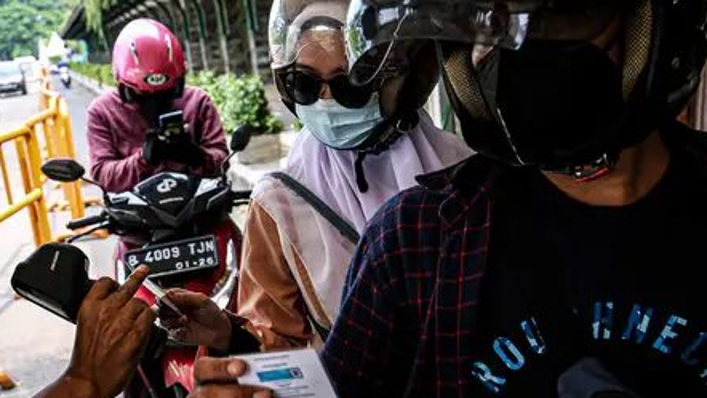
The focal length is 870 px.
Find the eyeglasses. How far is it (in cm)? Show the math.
Position in the image: (314, 85)
Endpoints: (279, 79), (371, 95)
Size in the image = sqrt((371 - 279)^2 + (95 - 79)^2) = 93 px
Real size: about 12.3 cm
Depth = focal length * real size / size in the image = 870 * 12.3 / 93 = 115.1 cm
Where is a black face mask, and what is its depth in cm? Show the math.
Position in the image: (554, 99)
Endpoints: (477, 67), (619, 127)
Size in the image = sqrt((619 - 477)^2 + (127 - 67)^2) = 154 px
Real size: about 12.5 cm
Depth = focal length * real size / size in the image = 870 * 12.5 / 154 = 70.6 cm
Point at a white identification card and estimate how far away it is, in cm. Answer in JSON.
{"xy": [290, 381], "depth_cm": 74.5}
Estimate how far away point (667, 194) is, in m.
0.776
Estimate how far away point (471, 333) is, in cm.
77.2
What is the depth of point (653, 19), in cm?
73.3
